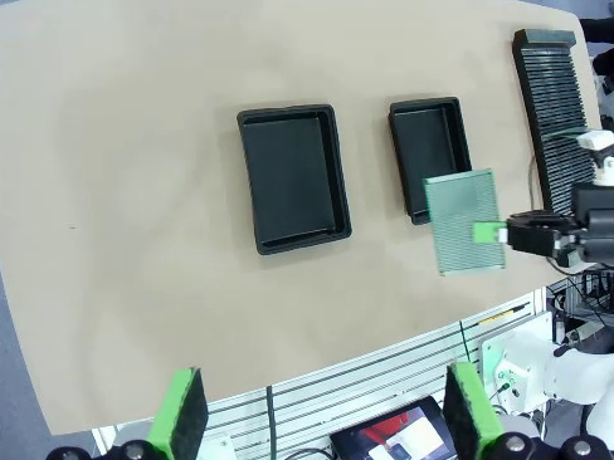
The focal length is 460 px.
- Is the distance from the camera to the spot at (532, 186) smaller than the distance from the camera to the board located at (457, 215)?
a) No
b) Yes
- a
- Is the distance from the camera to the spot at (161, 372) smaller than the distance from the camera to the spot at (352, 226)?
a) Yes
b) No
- a
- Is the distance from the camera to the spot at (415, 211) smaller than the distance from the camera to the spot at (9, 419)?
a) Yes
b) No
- a
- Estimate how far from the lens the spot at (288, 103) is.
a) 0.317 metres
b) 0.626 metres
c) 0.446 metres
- b
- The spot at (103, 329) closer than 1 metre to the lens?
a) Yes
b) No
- a
